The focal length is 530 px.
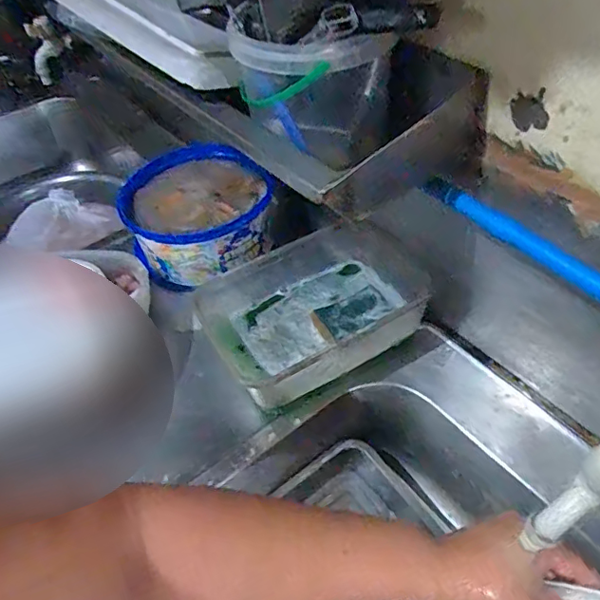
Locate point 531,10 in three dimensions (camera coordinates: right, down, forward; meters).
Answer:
(0.209, -0.262, 0.484)

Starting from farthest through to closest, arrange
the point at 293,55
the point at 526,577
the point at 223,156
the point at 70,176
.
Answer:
the point at 70,176
the point at 223,156
the point at 293,55
the point at 526,577

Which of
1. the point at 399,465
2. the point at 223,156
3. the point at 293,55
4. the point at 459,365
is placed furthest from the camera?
the point at 223,156

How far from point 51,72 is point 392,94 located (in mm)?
696

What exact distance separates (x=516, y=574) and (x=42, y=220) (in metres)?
1.007

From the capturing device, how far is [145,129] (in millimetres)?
1104

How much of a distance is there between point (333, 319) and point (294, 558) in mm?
363

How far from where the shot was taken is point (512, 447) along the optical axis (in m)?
0.606

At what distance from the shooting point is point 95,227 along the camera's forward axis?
3.548ft

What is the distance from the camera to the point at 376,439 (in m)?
0.703

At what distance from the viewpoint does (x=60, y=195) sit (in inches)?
42.31

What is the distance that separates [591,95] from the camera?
41.6cm

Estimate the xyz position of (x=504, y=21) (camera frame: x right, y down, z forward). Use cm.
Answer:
(18.4, -25.1, 48.1)

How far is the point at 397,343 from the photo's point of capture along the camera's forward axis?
2.155 feet

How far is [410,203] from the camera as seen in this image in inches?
27.25

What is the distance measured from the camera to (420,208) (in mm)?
692

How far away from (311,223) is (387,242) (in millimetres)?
115

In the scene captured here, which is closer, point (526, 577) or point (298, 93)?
point (526, 577)

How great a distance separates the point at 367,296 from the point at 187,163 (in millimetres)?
353

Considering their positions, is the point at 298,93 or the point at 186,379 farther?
the point at 186,379

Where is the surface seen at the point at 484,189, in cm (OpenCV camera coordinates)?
(18.3, -10.9, 52.7)

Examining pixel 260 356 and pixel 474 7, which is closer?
pixel 474 7

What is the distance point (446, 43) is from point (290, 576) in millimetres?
452
